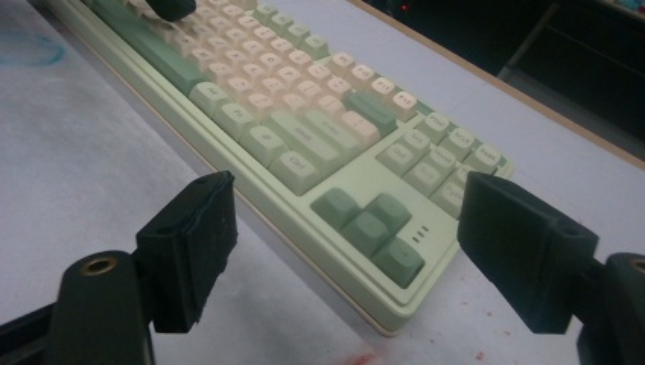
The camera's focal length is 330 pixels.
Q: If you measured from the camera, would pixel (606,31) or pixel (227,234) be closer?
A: Pixel (227,234).
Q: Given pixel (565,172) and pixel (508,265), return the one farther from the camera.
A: Pixel (565,172).
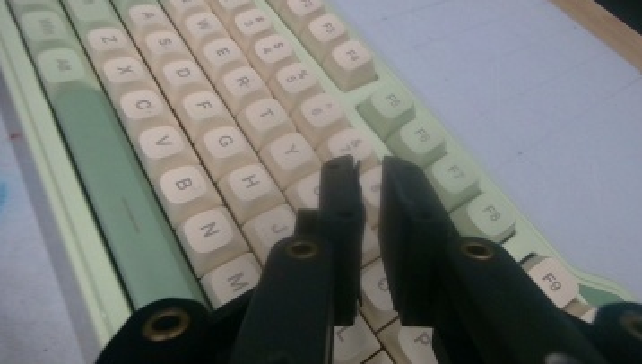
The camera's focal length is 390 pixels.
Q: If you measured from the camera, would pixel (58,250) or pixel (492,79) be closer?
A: Pixel (58,250).
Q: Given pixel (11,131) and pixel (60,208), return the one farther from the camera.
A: Pixel (11,131).
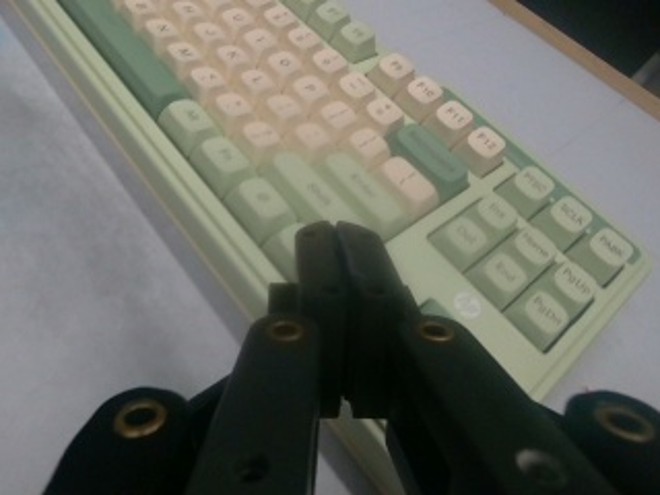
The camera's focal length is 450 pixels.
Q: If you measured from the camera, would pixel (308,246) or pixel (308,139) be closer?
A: Pixel (308,246).
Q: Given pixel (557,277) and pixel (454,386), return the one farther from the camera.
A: Pixel (557,277).
